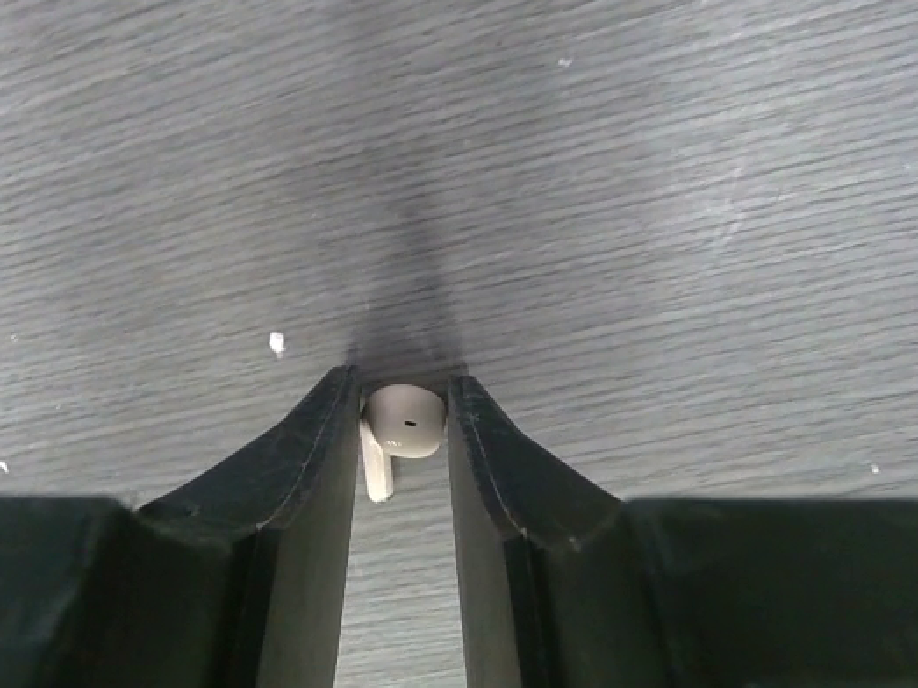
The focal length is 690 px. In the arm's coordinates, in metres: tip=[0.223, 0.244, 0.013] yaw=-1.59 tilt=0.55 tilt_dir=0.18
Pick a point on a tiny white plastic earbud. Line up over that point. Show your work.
Tiny white plastic earbud: pixel (404, 415)
Going straight down, the gripper lands at: (400, 396)
Error right in the picture ≈ 0.001 m
Error up in the picture ≈ -0.004 m
Picture right, in the arm's axes = (cos(yaw), sin(yaw)) = (cos(-1.59), sin(-1.59)) = (-0.019, -1.000)
Picture up, in the arm's axes = (-sin(yaw), cos(yaw)) = (1.000, -0.019)
Move = error right × picture right + error up × picture up = 0.001 × (-0.019, -1.000) + (-0.004) × (1.000, -0.019) = (-0.004, -0.001) m
New position = tip + move = (0.223, 0.244) + (-0.004, -0.001) = (0.219, 0.243) m
Length of the move = √((-0.004)² + (-0.001)²) = 0.004 m
Lined up to begin with (within 0.02 m)? 0.004 < 0.02, so yes
